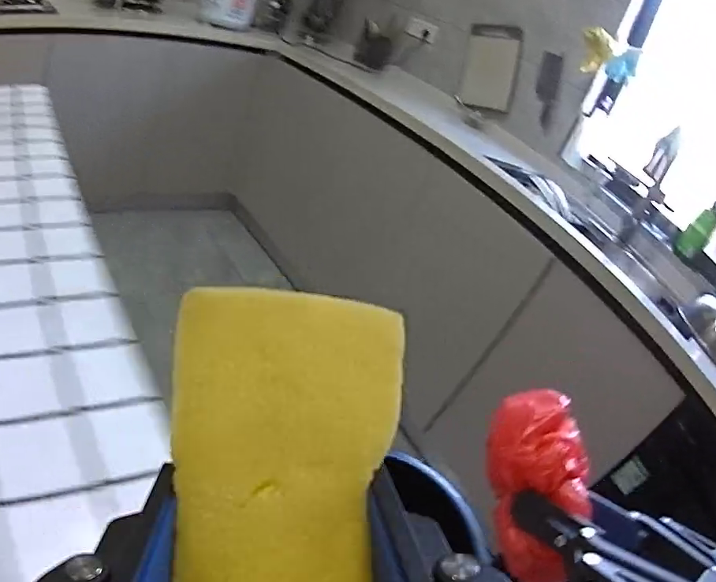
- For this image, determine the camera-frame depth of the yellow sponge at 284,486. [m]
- The estimated depth of the yellow sponge at 284,486 from the camera is 0.09 meters.
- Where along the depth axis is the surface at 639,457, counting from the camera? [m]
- The scene depth at the surface at 639,457 is 0.88 meters.
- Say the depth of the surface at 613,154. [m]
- The camera sees the surface at 613,154 at a depth of 1.46 meters.
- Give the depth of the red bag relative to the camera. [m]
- From where the picture was taken, the red bag is about 0.20 meters away.
